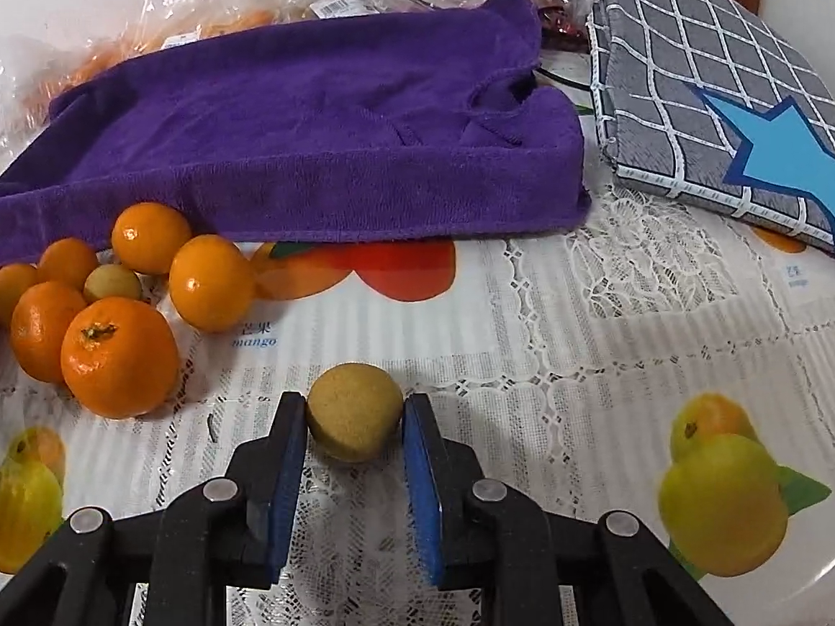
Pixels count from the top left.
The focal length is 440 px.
To remove the mandarin at (119, 351) from the shot by discarding one half, right or left, which half goes? Format: JSON
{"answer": "left"}
If the arm adds an item to the left end of the row formed by the small tan round fruit at (355, 400) and the mandarin at (119, 351), which one does it go next to, the small tan round fruit at (355, 400) or the mandarin at (119, 351)? Format: JSON
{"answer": "the mandarin"}
